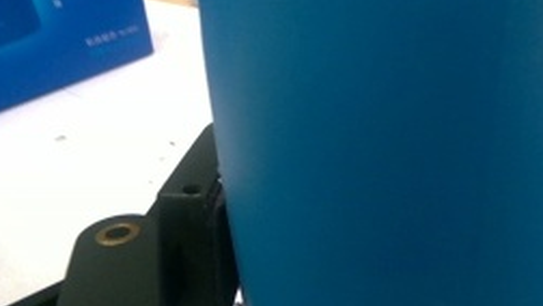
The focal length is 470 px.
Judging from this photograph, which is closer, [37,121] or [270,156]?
[270,156]

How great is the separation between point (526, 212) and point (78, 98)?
1.333 ft

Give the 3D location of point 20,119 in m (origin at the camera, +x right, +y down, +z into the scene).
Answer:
(-0.191, -0.027, 0.385)

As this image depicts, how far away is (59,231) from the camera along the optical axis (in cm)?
27.3

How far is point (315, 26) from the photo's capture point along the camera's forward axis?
0.148ft

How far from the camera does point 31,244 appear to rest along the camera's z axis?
0.27 meters

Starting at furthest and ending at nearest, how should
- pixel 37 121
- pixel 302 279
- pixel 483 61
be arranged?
pixel 37 121
pixel 302 279
pixel 483 61

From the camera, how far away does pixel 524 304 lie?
0.174 feet

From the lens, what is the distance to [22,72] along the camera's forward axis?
0.39m

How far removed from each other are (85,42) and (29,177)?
143 mm

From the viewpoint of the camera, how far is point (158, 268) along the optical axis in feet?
0.23

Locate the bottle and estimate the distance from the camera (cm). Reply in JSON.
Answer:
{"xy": [444, 110], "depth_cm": 4.3}

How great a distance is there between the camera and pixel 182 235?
8.0 cm

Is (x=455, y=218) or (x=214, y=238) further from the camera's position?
(x=214, y=238)

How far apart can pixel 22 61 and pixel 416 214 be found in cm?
40.2

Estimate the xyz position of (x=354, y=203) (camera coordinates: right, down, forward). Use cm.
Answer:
(0.9, 0.6, 5.2)

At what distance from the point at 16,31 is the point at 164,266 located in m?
0.36

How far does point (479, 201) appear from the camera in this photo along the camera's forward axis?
47 millimetres
